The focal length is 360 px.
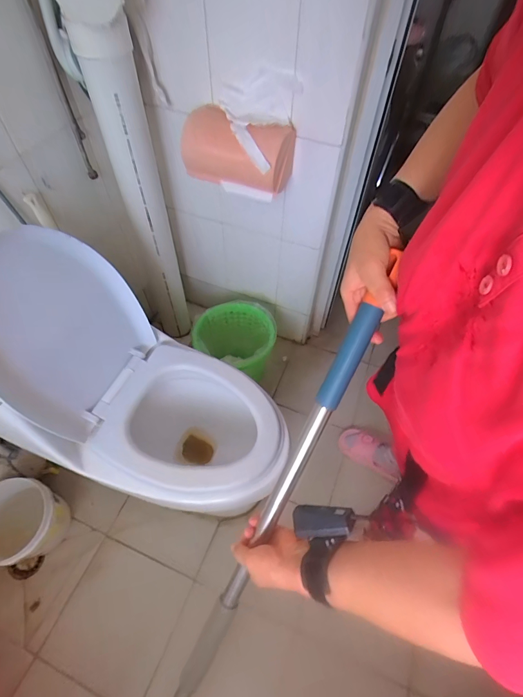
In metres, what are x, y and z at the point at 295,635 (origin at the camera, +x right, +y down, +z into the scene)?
(0.096, 0.803, 1.004)

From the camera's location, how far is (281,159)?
826mm

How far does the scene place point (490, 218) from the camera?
23.0cm

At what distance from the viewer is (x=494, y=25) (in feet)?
6.40

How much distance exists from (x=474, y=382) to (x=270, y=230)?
3.095 ft

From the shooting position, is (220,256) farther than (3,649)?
Yes

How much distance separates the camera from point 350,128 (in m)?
0.83

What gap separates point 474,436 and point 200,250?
1.21 meters

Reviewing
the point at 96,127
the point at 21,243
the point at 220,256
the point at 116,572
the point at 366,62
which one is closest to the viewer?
the point at 21,243

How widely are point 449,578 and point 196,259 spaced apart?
1224mm

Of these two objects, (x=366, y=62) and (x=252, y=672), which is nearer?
(x=366, y=62)

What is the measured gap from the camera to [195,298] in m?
1.45

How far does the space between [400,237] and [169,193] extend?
2.916ft

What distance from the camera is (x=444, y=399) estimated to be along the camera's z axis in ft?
0.92

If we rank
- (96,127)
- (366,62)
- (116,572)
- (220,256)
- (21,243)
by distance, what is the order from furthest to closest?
1. (220,256)
2. (116,572)
3. (96,127)
4. (366,62)
5. (21,243)

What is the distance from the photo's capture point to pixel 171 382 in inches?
38.27

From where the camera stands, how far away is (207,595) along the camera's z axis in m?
1.05

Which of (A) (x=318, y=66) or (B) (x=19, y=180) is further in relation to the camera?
(A) (x=318, y=66)

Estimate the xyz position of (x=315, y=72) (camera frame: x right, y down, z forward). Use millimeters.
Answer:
(135, -684, 889)

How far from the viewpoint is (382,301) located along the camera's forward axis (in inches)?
16.26

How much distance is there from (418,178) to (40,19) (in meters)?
0.67

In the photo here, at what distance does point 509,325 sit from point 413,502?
390mm

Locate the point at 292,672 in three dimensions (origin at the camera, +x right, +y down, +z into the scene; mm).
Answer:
(83, 866, 958)
